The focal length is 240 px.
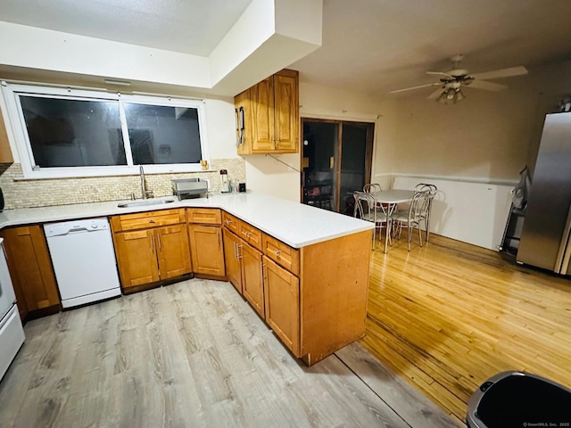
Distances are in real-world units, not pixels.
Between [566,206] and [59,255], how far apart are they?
16.9 feet

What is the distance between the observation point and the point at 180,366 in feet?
5.50

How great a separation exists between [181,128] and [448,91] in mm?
3298

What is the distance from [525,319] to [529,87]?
125 inches

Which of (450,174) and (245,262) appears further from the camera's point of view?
(450,174)

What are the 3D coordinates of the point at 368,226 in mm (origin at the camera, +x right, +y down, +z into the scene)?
(562, 88, 1661)

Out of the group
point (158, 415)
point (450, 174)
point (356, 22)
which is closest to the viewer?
point (158, 415)

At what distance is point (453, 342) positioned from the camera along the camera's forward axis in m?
1.85

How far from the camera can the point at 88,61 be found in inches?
90.5

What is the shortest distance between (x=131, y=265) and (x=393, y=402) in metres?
2.52

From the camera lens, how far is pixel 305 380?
5.12ft

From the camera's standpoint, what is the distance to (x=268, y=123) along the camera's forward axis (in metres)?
3.06

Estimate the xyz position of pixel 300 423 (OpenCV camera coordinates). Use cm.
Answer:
(8, 112, 130)

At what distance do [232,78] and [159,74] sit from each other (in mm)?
816

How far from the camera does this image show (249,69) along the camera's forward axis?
7.27 ft

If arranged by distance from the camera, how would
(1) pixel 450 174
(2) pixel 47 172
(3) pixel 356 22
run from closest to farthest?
(3) pixel 356 22, (2) pixel 47 172, (1) pixel 450 174

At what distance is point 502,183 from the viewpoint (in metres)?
3.71

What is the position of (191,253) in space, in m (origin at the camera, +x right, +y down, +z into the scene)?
(-1.08, 0.45, 2.79)

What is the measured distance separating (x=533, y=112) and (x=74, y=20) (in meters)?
5.29

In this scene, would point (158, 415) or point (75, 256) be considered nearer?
point (158, 415)

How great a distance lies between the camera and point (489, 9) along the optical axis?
191 centimetres

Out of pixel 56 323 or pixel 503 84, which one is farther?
pixel 503 84

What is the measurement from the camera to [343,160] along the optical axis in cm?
452
